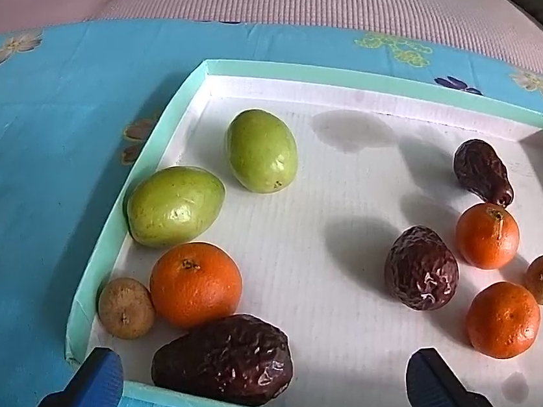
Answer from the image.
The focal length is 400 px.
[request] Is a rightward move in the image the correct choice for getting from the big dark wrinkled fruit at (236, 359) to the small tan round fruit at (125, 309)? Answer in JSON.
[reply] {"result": "no"}
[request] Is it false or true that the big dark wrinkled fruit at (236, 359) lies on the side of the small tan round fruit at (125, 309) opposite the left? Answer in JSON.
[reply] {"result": "true"}
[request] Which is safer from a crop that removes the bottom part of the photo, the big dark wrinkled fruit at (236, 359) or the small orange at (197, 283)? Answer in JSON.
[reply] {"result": "the small orange"}
